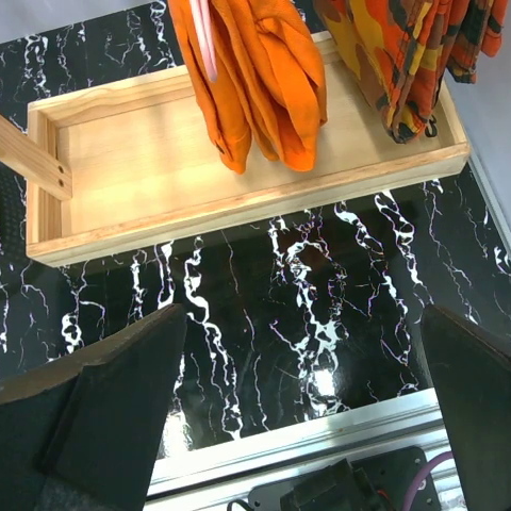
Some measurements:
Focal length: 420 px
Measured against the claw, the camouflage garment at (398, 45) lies right.
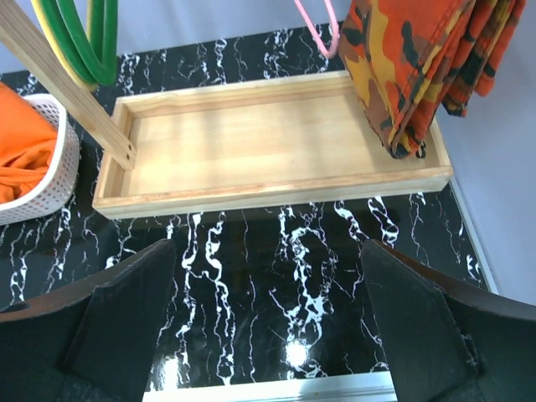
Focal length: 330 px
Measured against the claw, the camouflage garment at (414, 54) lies right.
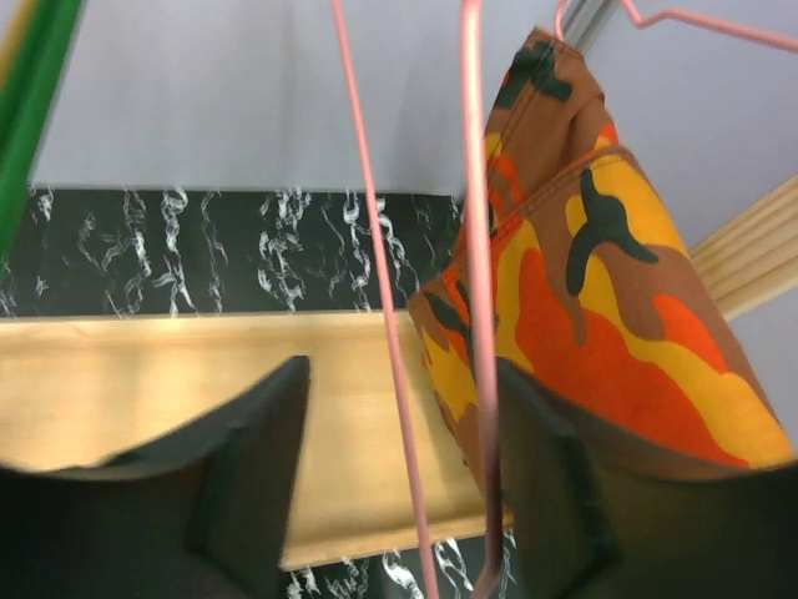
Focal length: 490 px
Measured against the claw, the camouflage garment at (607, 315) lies right.
